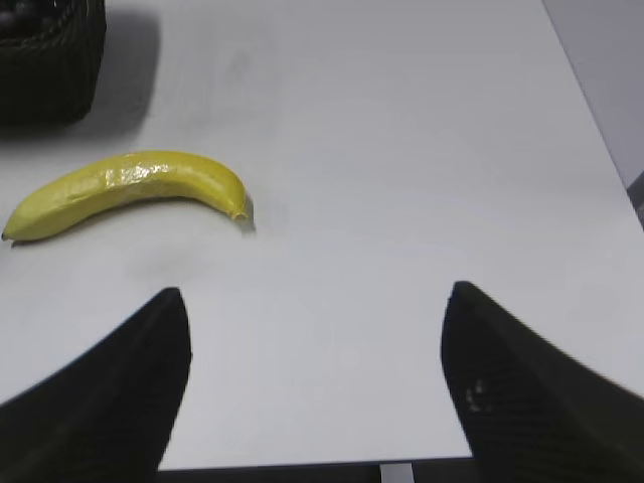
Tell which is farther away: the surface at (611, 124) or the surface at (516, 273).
The surface at (611, 124)
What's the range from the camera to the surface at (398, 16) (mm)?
575 mm
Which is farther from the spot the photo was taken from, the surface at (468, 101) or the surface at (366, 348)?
The surface at (468, 101)
